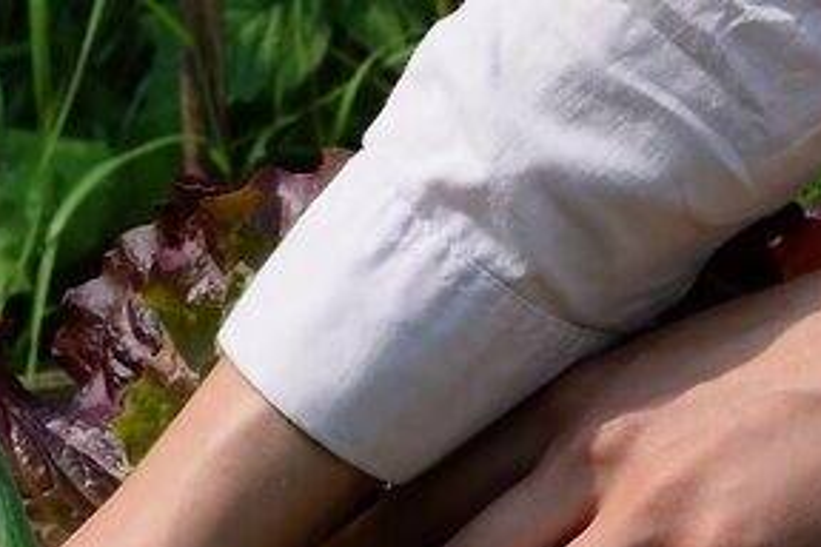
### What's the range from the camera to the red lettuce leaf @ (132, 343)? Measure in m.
1.38 m

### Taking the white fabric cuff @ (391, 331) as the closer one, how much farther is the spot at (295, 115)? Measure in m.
0.68 m

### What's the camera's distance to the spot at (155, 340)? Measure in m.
1.37 m

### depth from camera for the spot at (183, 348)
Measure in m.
1.36 m

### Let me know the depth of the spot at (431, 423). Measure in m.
1.23 m

